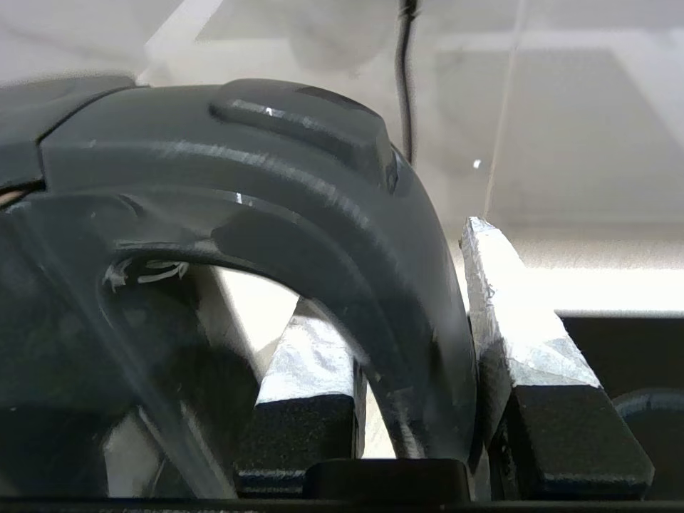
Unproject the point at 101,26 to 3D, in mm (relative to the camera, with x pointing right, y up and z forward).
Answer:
(-171, 164, 344)

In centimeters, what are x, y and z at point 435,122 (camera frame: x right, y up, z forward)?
(7.5, 10.7, 36.8)

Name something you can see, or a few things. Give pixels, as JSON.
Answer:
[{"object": "power cord", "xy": [404, 78]}]

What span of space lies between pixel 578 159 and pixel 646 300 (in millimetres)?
168

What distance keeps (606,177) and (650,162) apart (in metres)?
0.035

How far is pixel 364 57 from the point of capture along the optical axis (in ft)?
1.110

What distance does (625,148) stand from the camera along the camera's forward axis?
14.30 inches

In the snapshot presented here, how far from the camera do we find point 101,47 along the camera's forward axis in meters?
0.355

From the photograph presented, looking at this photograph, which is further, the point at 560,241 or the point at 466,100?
the point at 560,241

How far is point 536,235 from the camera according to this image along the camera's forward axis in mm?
440

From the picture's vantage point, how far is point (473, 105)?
1.161ft

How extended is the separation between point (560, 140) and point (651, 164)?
0.084 meters

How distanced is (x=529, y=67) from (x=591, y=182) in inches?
4.92

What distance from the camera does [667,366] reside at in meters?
0.382

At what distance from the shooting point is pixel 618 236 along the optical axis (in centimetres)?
42.9

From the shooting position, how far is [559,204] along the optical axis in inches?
16.13
